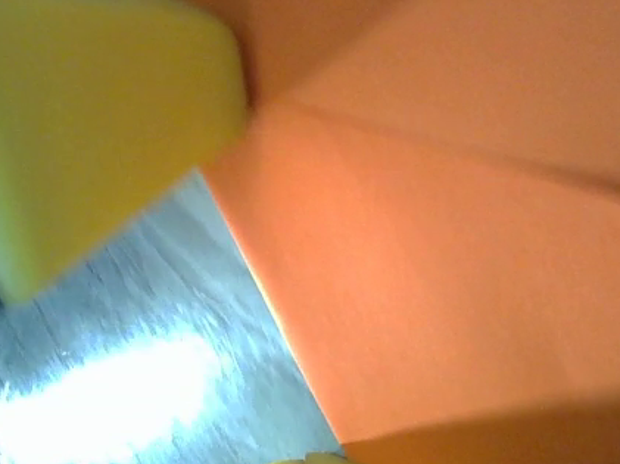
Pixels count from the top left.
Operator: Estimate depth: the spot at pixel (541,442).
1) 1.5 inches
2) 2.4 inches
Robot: 2
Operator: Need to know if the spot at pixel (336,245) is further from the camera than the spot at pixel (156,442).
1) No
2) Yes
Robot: 1
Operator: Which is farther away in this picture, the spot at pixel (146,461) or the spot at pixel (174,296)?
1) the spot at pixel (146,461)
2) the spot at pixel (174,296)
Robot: 1
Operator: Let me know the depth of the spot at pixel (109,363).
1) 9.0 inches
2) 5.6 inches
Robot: 2
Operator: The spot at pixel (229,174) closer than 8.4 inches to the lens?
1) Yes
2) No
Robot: 1
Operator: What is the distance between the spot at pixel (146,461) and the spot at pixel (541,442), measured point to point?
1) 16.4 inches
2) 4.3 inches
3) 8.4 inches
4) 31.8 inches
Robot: 2
